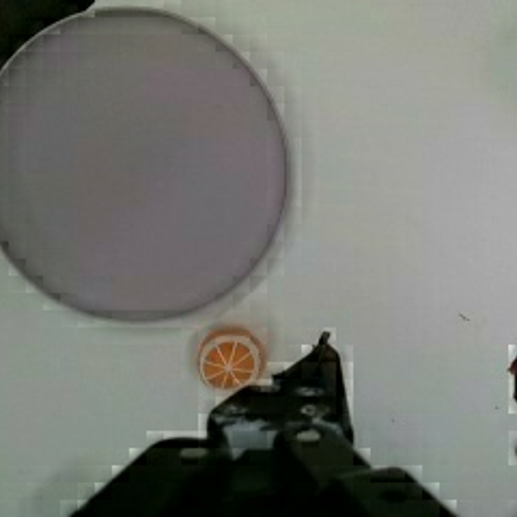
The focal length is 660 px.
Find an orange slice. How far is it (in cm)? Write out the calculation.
Location: (229, 358)
Edges: (197, 358), (266, 358)
Apparent size = 266 - 197 = 69 px
Physical size ≈ 5.3 cm
Distance from the camera = focal length · physical size / apparent size = 660 · 5.3 / 69 = 50.7 cm
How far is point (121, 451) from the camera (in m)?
0.51
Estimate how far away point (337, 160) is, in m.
0.52
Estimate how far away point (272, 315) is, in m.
0.52
